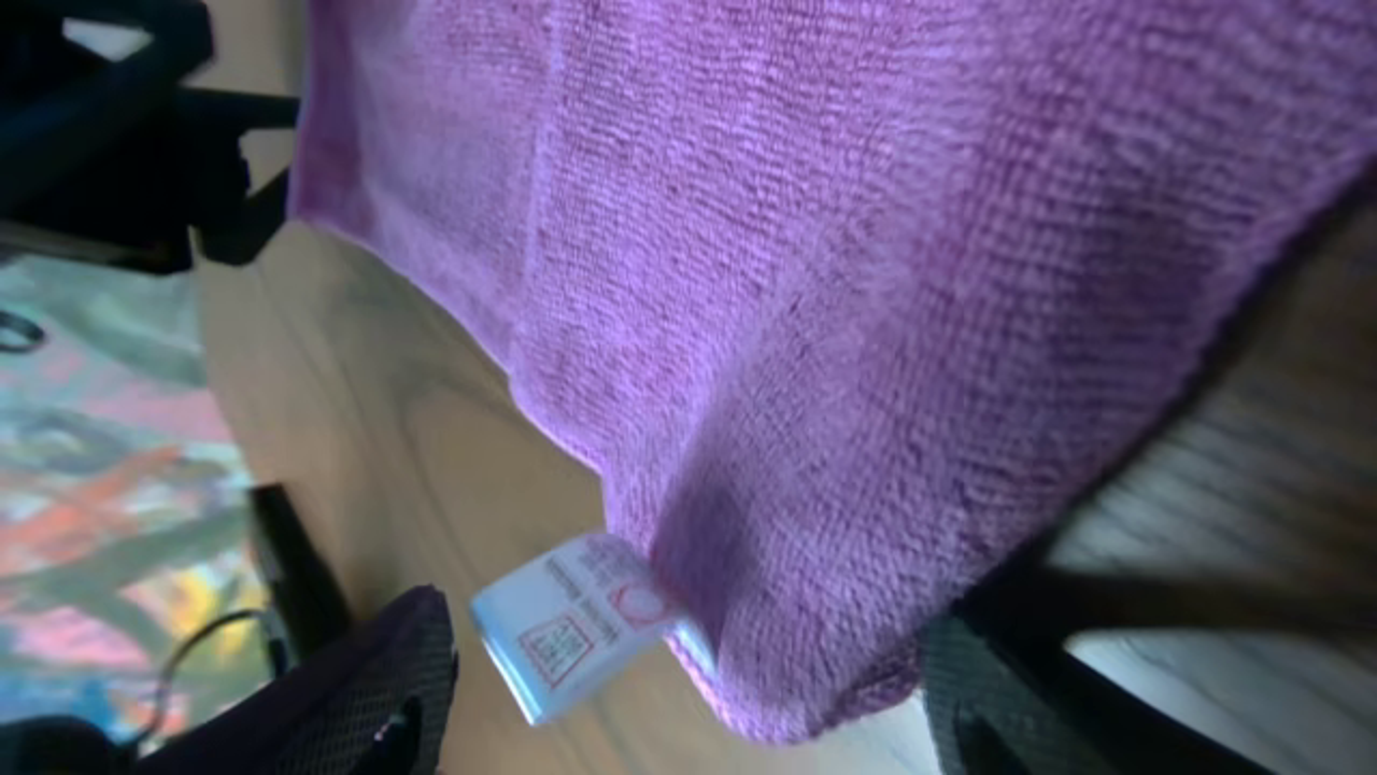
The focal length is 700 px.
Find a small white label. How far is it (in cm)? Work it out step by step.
Pixel: (564, 633)
Edges: (538, 555), (610, 675)
Size in the image = √((610 − 538)² + (675 − 555)²) = 140 px
Physical size ≈ 2.1 cm
Depth = focal length × physical size / size in the image = 700 × 2.1 / 140 = 10.5 cm
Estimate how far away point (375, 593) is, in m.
0.327
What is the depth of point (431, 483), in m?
0.246
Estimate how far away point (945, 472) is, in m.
0.076
